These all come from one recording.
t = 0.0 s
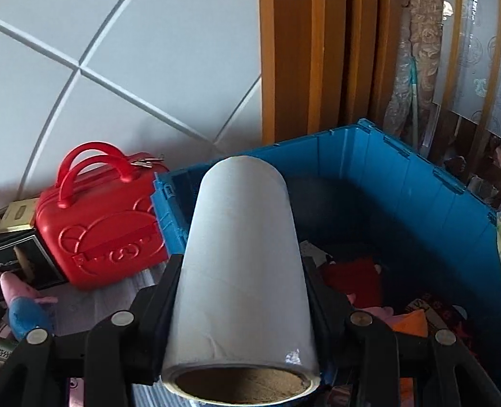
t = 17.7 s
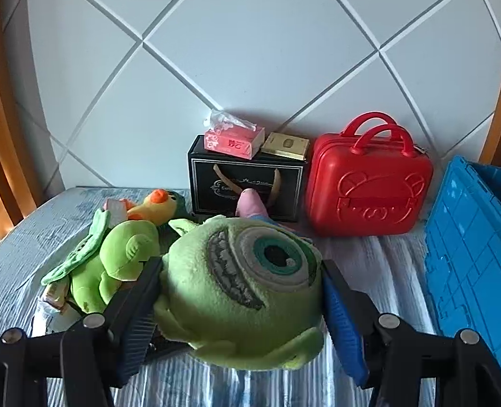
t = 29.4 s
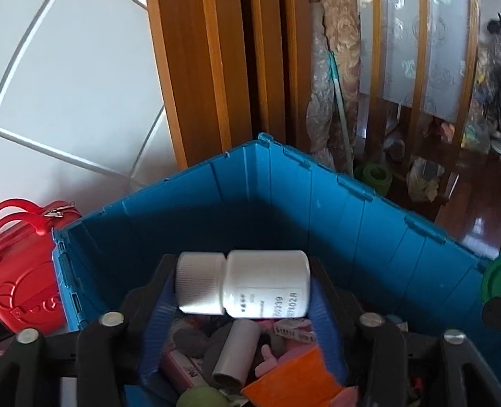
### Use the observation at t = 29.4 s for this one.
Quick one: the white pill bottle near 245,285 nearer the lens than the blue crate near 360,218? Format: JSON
{"answer": true}

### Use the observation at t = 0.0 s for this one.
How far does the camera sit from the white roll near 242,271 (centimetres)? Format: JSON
{"answer_cm": 8.5}

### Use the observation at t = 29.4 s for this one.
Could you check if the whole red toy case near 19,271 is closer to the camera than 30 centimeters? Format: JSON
{"answer": false}

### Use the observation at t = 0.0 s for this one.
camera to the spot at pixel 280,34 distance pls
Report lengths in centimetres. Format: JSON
{"answer_cm": 60.5}

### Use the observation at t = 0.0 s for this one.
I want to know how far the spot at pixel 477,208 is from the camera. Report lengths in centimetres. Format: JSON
{"answer_cm": 33.7}

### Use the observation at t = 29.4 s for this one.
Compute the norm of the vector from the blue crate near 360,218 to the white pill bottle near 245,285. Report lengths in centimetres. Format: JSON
{"answer_cm": 34.0}

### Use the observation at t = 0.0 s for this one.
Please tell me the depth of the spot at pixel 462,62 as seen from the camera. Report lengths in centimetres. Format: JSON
{"answer_cm": 96.5}

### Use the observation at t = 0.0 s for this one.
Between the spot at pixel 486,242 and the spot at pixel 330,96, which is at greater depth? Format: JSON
{"answer": "spot at pixel 330,96"}

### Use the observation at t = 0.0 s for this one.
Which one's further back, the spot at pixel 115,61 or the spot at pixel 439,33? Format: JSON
{"answer": "spot at pixel 439,33"}

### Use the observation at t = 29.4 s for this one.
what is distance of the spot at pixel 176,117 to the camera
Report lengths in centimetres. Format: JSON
{"answer_cm": 67.5}

